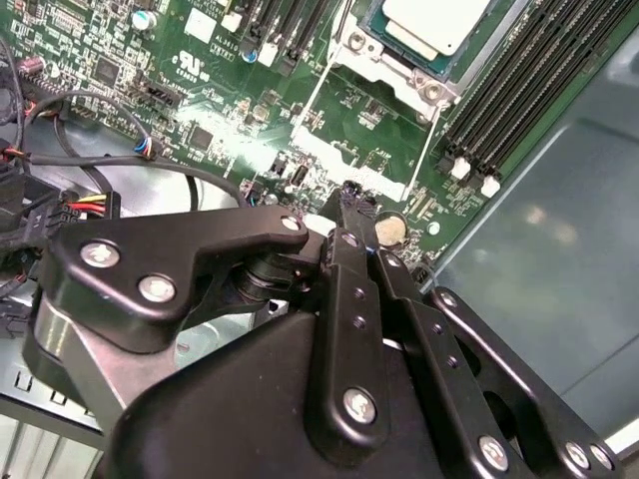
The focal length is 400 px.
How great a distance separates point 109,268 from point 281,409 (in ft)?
0.125

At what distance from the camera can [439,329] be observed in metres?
0.098

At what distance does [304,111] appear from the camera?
0.215 meters

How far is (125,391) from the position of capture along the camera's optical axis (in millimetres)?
62

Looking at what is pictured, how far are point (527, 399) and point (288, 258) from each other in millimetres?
70

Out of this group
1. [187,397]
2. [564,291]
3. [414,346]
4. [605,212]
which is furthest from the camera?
[564,291]

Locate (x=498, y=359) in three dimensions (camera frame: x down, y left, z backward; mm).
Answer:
(33, -48, -105)

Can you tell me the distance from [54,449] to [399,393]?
0.452m

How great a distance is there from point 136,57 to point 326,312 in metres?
0.190

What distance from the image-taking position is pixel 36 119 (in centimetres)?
22.0

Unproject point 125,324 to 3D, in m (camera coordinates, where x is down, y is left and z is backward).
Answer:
(0.015, 0.032, -0.065)

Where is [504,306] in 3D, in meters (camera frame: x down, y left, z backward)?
(0.044, -0.119, -0.251)

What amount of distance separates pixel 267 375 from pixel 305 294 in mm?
51

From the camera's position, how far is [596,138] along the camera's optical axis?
18.2 cm

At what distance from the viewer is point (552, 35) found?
19.2cm

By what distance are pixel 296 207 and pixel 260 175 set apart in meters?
0.029

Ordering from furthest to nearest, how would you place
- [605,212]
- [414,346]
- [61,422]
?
[61,422], [605,212], [414,346]

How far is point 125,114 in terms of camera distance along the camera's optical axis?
219 mm

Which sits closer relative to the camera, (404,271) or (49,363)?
(49,363)

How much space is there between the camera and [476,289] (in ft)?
0.799

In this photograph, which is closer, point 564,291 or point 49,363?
point 49,363

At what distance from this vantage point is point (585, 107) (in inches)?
7.80

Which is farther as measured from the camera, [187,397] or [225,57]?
[225,57]
